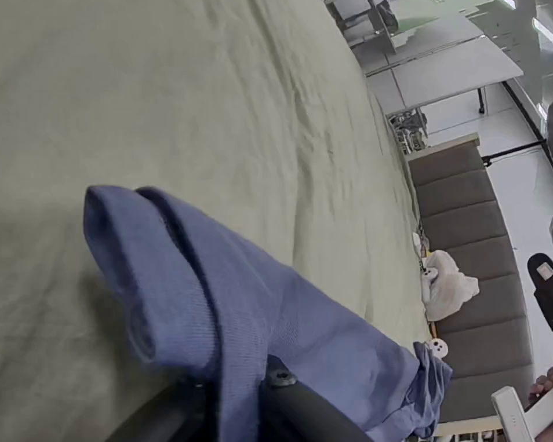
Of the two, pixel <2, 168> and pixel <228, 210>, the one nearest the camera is pixel <2, 168>.
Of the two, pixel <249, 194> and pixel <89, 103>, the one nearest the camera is pixel <89, 103>.
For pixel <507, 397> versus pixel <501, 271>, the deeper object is pixel <501, 271>.
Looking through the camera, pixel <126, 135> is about 12cm away.
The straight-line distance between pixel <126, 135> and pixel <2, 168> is 5cm.
